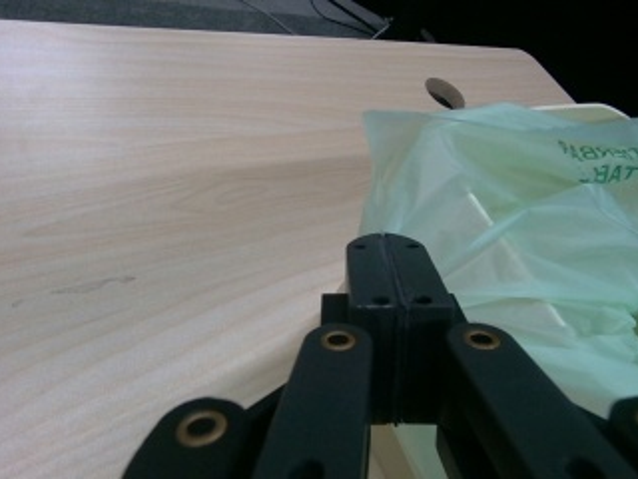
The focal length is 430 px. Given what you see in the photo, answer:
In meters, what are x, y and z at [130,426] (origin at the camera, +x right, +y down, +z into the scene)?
(-0.082, 0.082, 0.194)

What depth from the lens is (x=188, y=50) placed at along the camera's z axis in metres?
0.34

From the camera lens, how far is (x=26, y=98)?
0.27 metres

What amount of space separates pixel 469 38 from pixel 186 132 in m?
1.40

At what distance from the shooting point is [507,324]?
5.24 inches

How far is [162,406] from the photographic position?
0.666 feet

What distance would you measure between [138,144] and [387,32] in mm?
1516

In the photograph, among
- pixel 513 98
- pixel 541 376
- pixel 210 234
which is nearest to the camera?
pixel 541 376

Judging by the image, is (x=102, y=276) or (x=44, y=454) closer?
(x=44, y=454)

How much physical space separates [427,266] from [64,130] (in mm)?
253

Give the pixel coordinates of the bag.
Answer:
(563, 230)

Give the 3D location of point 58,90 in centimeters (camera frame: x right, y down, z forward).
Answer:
(-16.2, -9.3, 28.0)

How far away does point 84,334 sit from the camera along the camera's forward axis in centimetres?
20.9

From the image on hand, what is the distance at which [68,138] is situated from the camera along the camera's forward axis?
0.26 meters

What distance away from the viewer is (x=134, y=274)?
23.2 cm

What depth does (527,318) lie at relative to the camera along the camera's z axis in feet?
0.43

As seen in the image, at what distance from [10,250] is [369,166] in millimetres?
237

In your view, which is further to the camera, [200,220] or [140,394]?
[200,220]
